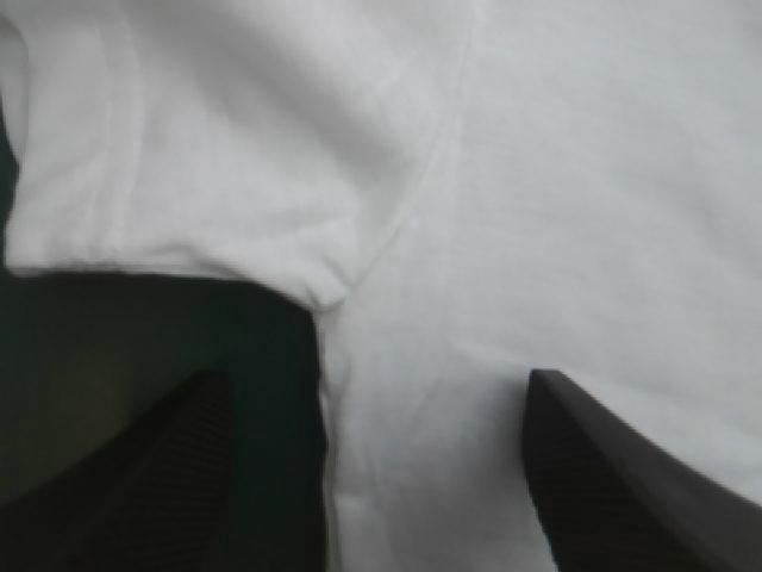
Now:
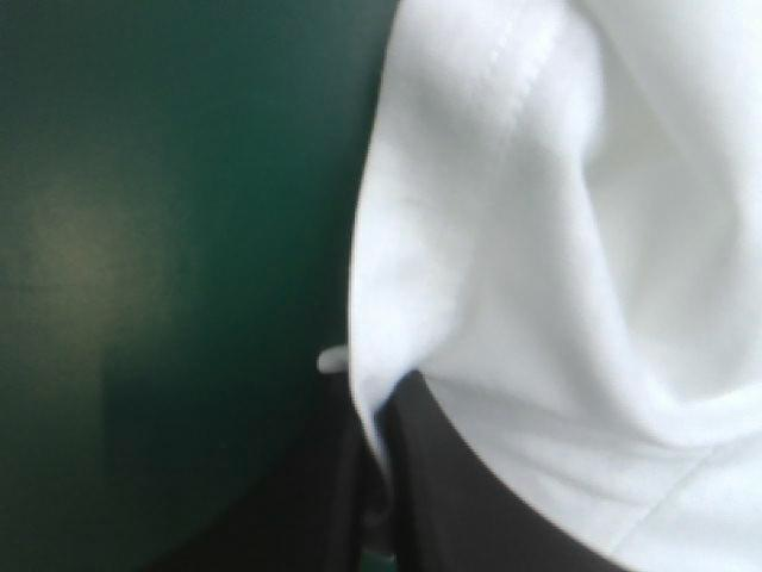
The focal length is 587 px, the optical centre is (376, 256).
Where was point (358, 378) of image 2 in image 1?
moved
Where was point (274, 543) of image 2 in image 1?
on the gripper
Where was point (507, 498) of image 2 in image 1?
on the gripper
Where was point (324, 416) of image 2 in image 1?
on the gripper
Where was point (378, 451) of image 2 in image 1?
moved
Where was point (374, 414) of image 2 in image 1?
moved
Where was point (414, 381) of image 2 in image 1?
on the gripper
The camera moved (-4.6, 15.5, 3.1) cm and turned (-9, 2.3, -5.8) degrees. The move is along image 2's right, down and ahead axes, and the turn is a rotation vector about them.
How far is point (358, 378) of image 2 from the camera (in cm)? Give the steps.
In image 1: it moved, so can't triangulate
Depth ≈ 10.9 cm
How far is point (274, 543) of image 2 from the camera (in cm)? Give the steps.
In image 1: it moves with the camera, so can't triangulate
Depth ≈ 6.3 cm
